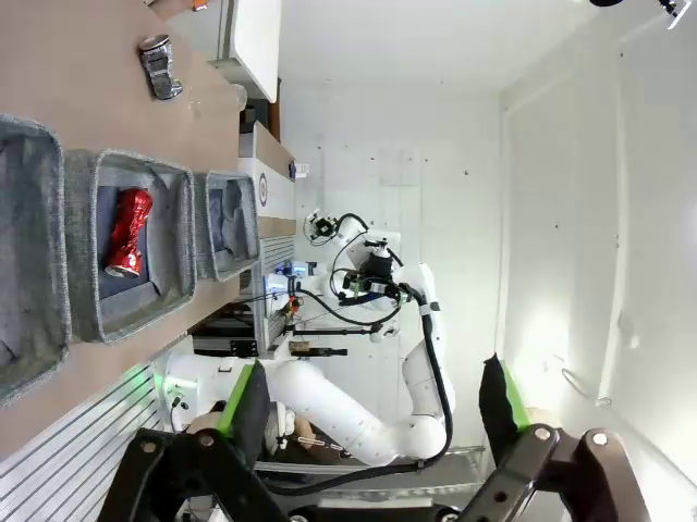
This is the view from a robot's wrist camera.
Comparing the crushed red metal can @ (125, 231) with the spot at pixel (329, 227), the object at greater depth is the spot at pixel (329, 227).
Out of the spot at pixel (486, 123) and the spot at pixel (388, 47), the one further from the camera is the spot at pixel (486, 123).
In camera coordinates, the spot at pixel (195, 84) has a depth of 2.4 feet.
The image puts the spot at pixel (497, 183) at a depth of 11.9 feet.
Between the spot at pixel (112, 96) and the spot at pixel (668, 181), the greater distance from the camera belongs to the spot at pixel (668, 181).
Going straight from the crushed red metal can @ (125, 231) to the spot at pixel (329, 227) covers 5.0 feet.
